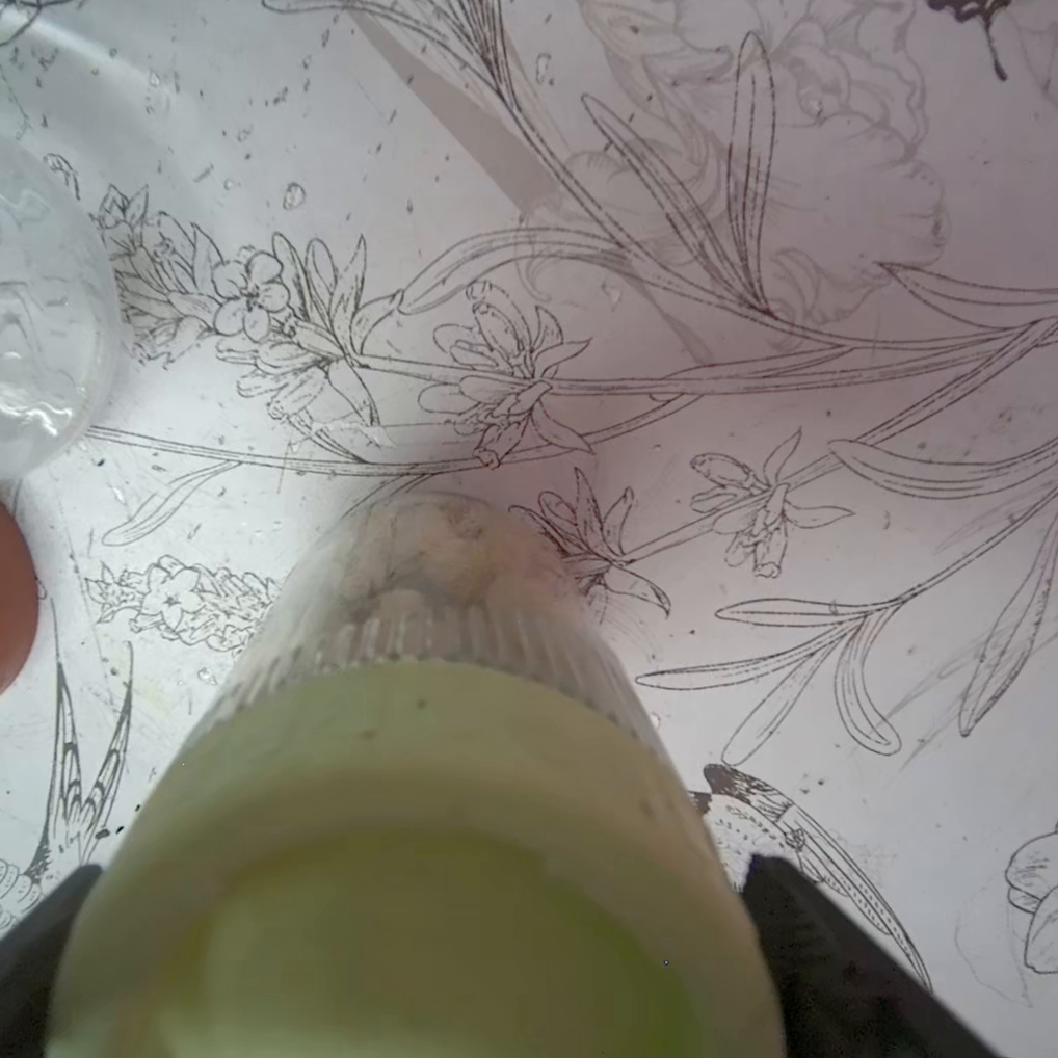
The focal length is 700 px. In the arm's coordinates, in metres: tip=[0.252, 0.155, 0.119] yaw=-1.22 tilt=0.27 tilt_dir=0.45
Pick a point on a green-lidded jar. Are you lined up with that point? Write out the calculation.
Green-lidded jar: pixel (416, 928)
Where the gripper would land: (434, 908)
Error right in the image ≈ -0.002 m
Error up in the image ≈ 0.016 m (as if seen from straight overhead; perspective puts the point's pixel below the landing spot)
Image right, in the arm's axes = (cos(yaw), sin(yaw)) = (cos(-1.22), sin(-1.22)) = (0.344, -0.939)
Image up, in the arm's axes = (-sin(yaw), cos(yaw)) = (0.939, 0.344)
Move = error right × image right + error up × image up = -0.002 × (0.344, -0.939) + 0.016 × (0.939, 0.344) = (0.014, 0.007) m
Target = tip + move = (0.252, 0.155) + (0.014, 0.007) = (0.266, 0.162) m
Length of the move = √(0.014² + 0.007²) = 0.016 m
Lined up (within 0.02 m)? 0.016 < 0.02, so yes
